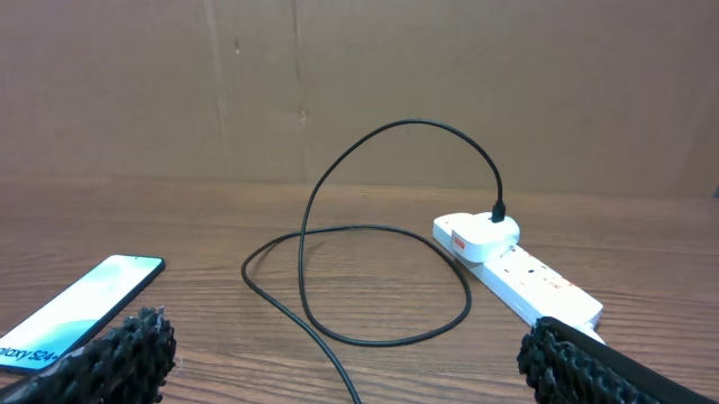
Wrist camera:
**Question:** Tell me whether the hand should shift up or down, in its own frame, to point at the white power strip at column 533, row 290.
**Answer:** It's down in the gripper's frame.

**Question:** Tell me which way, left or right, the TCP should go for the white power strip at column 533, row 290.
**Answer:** I'd say right.

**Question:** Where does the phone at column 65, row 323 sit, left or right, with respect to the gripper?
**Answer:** For the phone at column 65, row 323, it's left.

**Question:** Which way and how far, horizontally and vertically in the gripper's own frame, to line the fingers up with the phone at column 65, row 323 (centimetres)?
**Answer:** Go 27.3 cm to the left and 17.4 cm down.

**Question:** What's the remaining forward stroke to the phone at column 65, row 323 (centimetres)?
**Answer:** 18.5 cm along the approach axis.

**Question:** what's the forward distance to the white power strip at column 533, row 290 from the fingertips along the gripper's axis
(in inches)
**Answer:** 8.1 in in the pointing direction.

